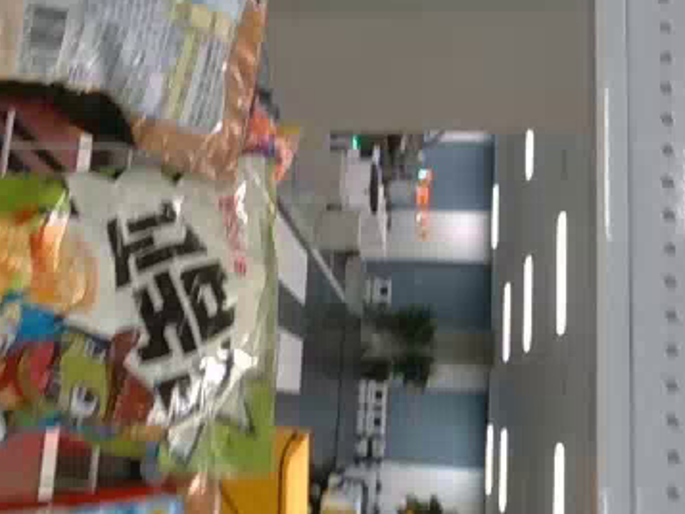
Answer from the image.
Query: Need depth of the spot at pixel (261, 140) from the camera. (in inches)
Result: 60.4 inches
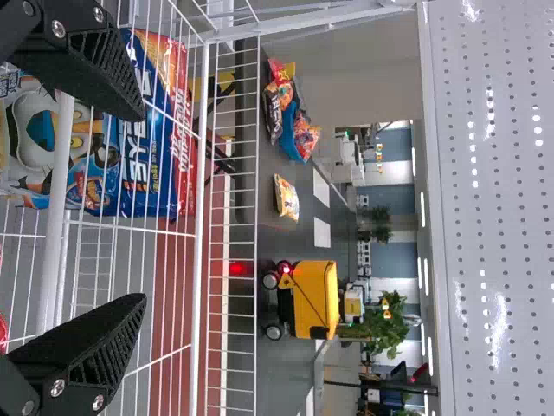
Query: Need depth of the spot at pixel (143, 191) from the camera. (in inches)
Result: 19.3 inches
